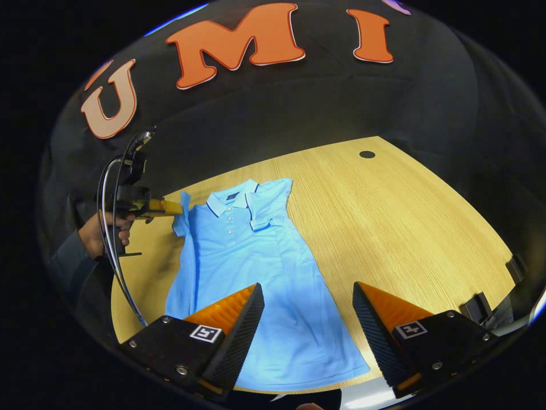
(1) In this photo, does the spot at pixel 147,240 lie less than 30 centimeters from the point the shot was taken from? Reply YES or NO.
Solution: NO
